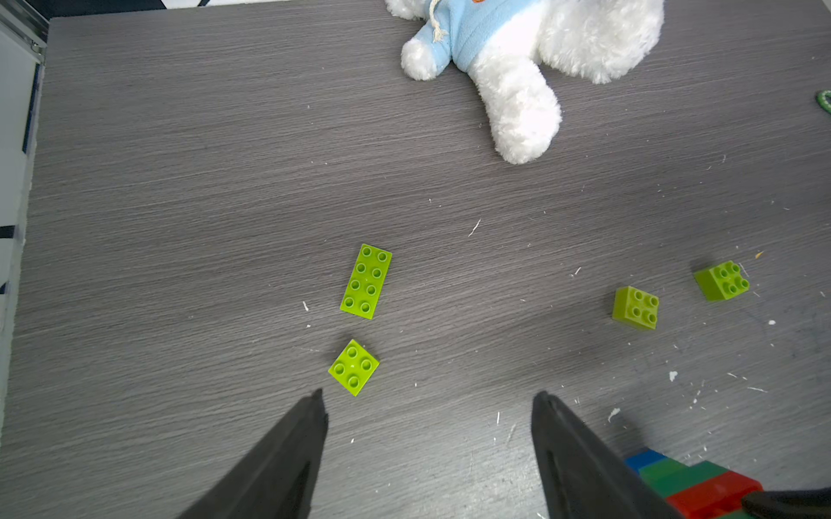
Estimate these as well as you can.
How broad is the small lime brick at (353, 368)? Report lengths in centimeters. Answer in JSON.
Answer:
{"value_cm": 3.1}
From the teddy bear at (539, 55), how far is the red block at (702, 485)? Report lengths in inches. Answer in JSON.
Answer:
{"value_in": 15.1}
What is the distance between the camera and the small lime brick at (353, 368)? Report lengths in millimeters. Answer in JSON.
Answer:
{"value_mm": 248}
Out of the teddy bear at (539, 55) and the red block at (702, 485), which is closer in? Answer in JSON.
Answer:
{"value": "red block"}
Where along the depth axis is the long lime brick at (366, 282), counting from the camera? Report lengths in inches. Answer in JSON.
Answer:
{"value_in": 11.0}
